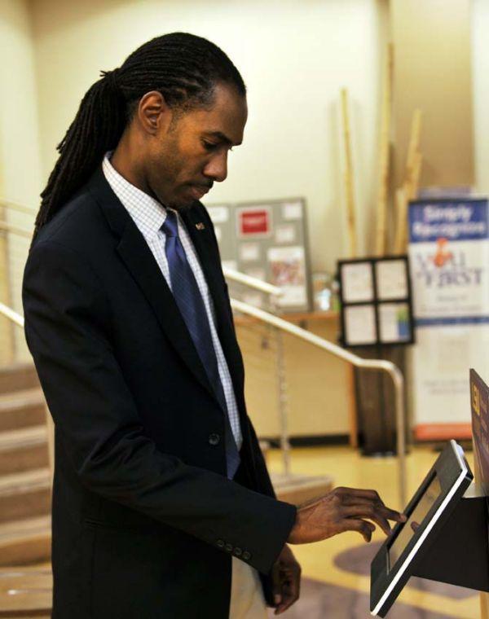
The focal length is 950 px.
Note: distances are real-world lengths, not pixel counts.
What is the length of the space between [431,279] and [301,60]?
2.07 meters

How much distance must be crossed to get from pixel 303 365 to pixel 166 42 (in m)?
6.04

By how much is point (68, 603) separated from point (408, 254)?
546 centimetres

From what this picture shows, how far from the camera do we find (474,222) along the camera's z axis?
661 centimetres

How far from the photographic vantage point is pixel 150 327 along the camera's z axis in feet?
4.81

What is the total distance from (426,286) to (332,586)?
9.55 ft

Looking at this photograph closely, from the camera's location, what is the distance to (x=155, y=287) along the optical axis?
1.49 metres

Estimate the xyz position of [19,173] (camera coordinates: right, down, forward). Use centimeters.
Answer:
(-169, -103, 717)

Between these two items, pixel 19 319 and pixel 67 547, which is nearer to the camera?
pixel 67 547

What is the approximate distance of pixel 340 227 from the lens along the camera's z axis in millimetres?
7434

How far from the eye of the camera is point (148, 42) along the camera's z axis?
5.02 feet

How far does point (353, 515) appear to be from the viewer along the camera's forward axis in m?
1.40

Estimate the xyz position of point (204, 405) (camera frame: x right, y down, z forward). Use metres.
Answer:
(-0.06, 0.15, 1.52)

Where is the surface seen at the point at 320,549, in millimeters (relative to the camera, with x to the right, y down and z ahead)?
(392, 1235, 4906)

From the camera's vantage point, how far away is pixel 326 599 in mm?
4137

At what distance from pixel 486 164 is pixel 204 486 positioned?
628cm

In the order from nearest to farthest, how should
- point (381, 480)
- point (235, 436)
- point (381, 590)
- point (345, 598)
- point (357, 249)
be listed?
point (381, 590) → point (235, 436) → point (345, 598) → point (381, 480) → point (357, 249)

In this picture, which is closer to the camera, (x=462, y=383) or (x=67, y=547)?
(x=67, y=547)

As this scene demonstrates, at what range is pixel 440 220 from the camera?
6.63m

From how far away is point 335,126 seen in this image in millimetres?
7363

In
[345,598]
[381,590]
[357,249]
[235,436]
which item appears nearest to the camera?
[381,590]

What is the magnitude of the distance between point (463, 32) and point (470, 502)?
6.24m

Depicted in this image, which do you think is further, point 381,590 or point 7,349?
point 7,349
